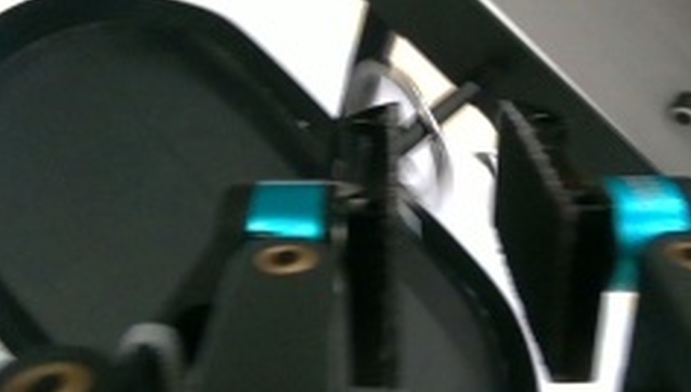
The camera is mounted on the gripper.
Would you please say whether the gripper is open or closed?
The gripper is open.
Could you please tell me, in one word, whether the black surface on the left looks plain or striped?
Plain
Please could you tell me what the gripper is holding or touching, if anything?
The gripper doesn't appear to be holding anything, as there is a clear gap between its jaws.
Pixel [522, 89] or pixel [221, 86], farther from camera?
Pixel [221, 86]
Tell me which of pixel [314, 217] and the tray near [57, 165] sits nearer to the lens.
Pixel [314, 217]
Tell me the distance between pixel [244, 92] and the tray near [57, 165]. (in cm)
Approximately 9.0 cm
